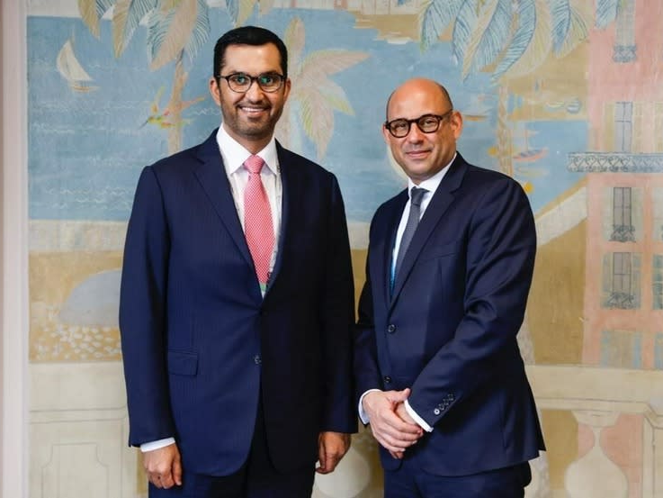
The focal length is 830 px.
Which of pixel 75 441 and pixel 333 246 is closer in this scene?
pixel 333 246

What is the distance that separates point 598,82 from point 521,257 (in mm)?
1071

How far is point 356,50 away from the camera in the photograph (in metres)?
2.88

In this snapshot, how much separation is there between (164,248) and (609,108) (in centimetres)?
164

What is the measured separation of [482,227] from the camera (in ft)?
6.88

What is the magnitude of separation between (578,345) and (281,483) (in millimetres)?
1260

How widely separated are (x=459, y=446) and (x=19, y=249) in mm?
1625

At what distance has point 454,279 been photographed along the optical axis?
2.12 metres

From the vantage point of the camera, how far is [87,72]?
110 inches

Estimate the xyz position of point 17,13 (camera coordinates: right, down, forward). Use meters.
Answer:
(-1.05, -0.79, 2.77)

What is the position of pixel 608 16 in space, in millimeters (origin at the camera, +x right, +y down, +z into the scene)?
(946, -793, 2850)

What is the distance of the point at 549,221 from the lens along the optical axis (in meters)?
2.89

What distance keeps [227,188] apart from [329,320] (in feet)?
1.54

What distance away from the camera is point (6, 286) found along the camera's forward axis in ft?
9.17

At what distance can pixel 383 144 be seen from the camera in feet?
9.56

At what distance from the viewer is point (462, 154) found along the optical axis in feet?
9.54

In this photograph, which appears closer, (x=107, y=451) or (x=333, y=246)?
(x=333, y=246)

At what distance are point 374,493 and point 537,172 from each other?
1.27 m

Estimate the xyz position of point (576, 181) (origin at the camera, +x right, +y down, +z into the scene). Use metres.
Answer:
(0.84, -0.23, 2.87)

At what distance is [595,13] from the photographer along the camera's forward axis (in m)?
2.85

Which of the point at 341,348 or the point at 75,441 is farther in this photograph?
the point at 75,441
